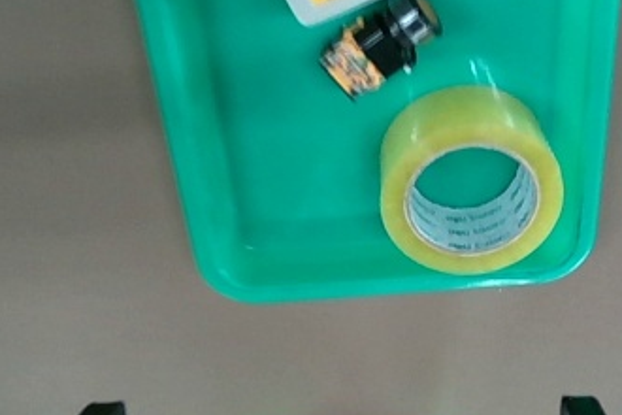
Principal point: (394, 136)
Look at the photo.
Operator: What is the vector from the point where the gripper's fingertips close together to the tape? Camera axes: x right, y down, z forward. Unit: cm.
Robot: (7.0, 0.2, 30.7)
